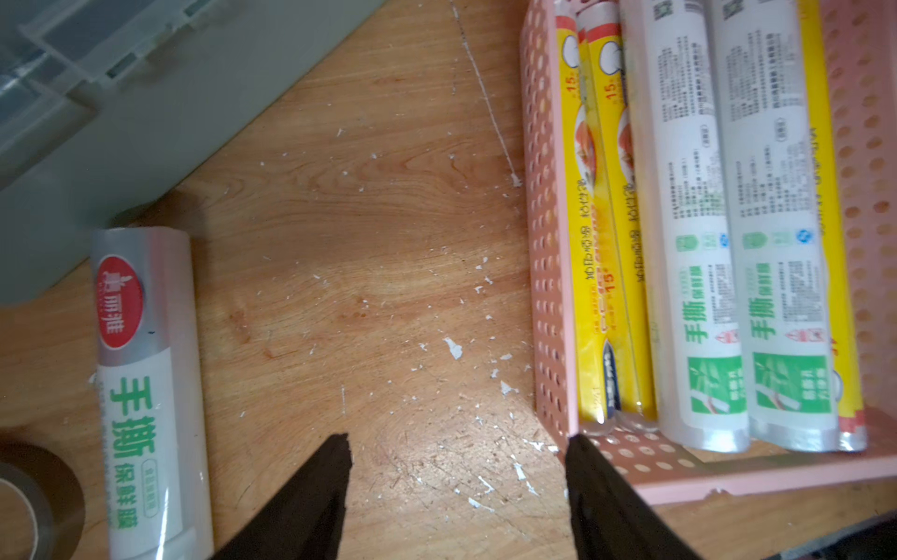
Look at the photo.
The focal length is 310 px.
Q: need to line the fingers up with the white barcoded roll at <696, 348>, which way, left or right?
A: Right, I think.
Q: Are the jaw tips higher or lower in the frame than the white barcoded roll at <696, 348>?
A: In the frame, the jaw tips appear lower than the white barcoded roll at <696, 348>.
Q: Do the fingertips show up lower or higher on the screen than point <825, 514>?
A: The fingertips are higher in the 2D image.
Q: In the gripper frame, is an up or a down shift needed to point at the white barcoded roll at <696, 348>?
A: It's down.
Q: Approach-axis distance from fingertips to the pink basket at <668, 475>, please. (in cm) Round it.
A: 5 centimetres or so.
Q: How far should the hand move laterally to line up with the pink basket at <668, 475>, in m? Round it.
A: Around 0.13 metres to the right.
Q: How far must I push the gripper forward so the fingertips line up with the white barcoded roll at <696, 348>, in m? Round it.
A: Estimated 0.09 metres.
